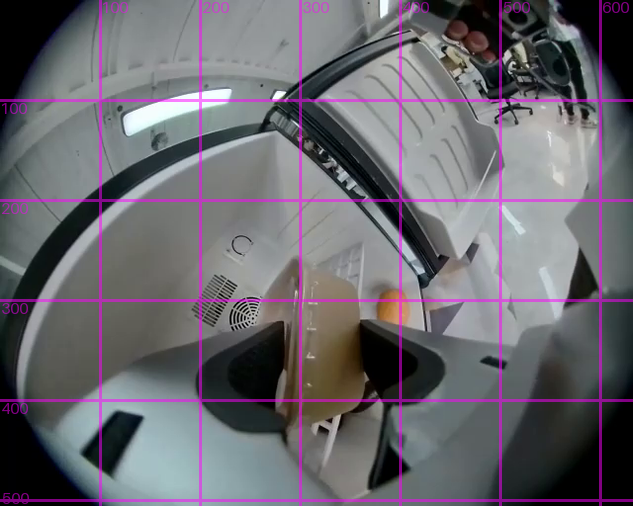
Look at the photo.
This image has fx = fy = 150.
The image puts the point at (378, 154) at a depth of 7in.
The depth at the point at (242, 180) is 8in.
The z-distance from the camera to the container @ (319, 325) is 3in.
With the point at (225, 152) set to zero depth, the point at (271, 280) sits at 8in.
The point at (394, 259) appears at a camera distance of 12in.
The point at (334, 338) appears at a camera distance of 3in.
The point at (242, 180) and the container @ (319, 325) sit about 8in from each other.
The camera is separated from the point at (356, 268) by 10in.
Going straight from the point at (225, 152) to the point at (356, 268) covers 10in.
